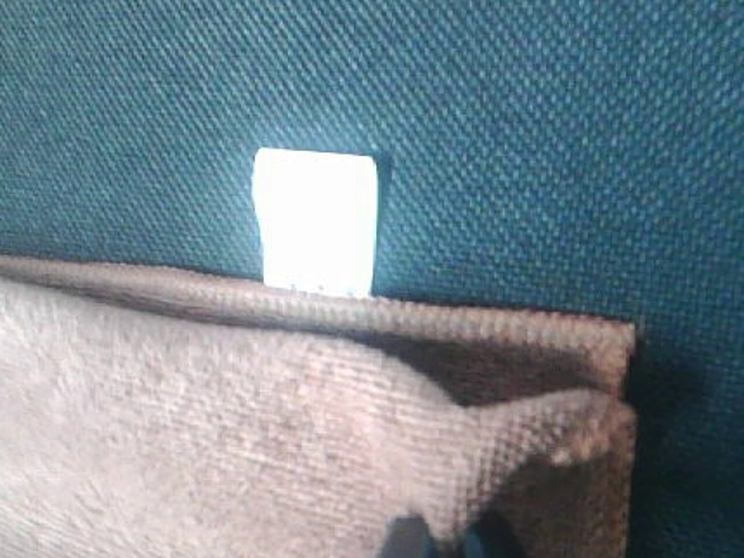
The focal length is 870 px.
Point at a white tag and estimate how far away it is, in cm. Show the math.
Position in the image: (313, 198)
Edge pixels: (308, 290), (318, 153)
Size in pixels = √((318 - 308)² + (290 - 153)²) = 137 px
Real size ≈ 2.3 cm
Distance from the camera = focal length × real size / size in pixels = 870 × 2.3 / 137 = 14.6 cm
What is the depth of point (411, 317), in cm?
14.1
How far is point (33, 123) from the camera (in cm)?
17.3
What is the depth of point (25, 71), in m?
0.172
